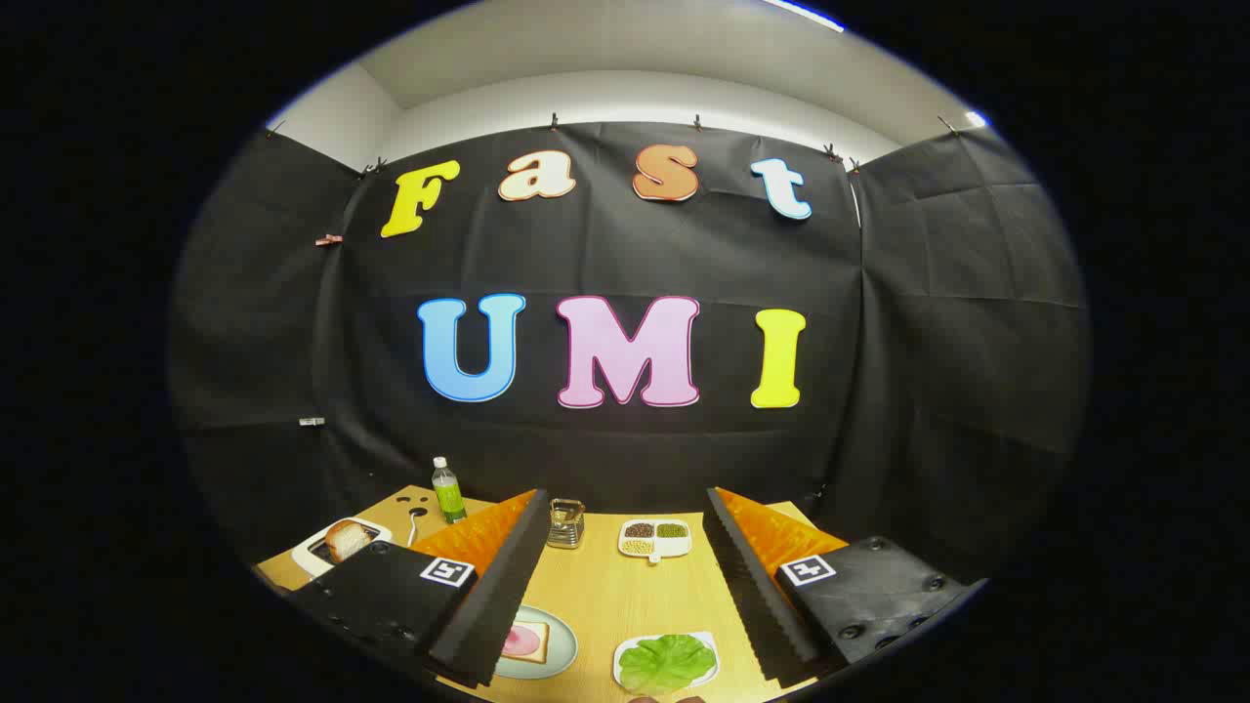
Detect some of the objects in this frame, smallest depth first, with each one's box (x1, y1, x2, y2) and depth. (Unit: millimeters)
- clear glass container: [547, 499, 585, 549]; 553 mm
- white divided dish: [618, 518, 692, 562]; 566 mm
- green plastic bottle: [432, 457, 466, 524]; 589 mm
- blue letter U: [417, 294, 525, 402]; 777 mm
- purple letter M: [557, 296, 699, 408]; 800 mm

